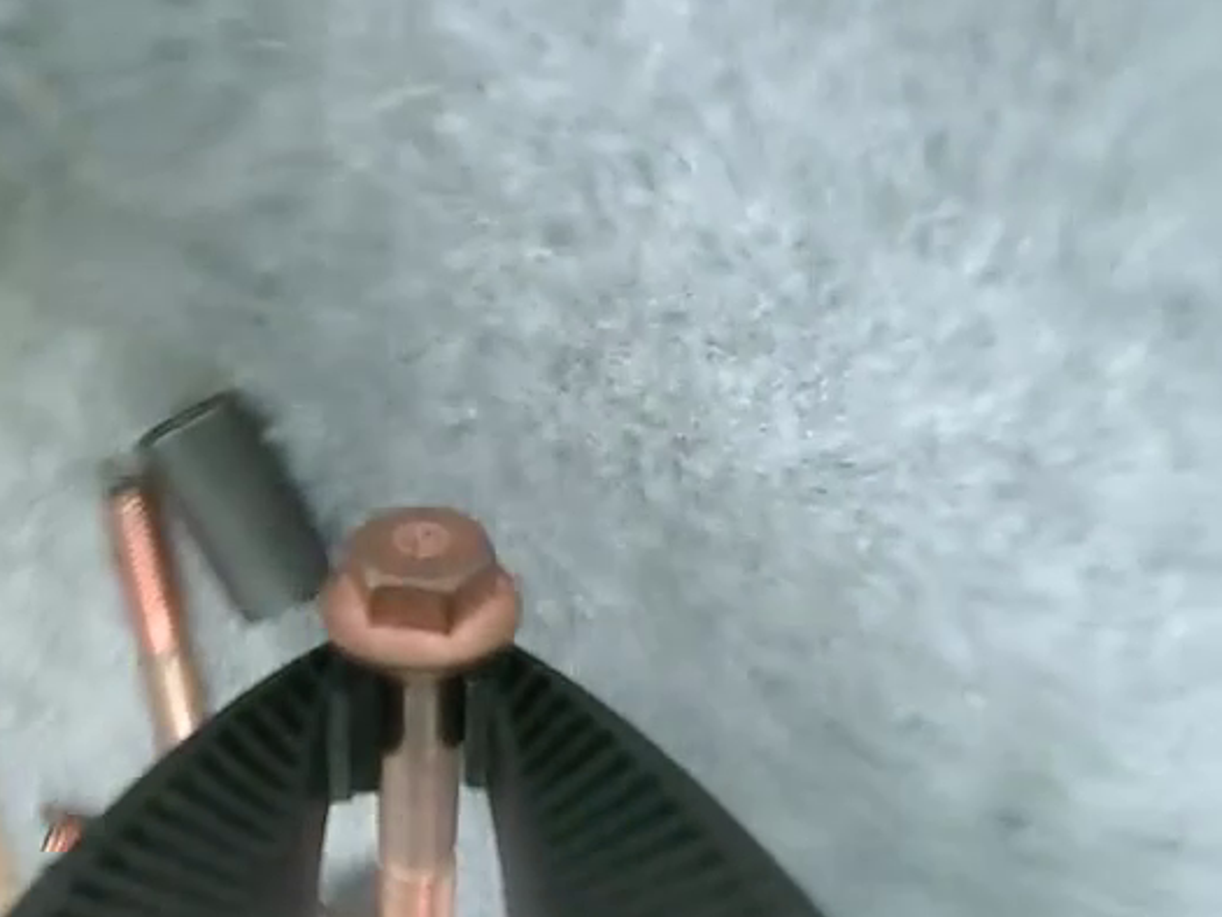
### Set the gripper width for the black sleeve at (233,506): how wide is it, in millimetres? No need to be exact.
18mm

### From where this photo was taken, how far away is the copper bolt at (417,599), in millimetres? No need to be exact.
117mm

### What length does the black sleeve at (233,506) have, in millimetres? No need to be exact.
35mm

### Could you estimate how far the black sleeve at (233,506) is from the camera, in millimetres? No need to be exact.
160mm

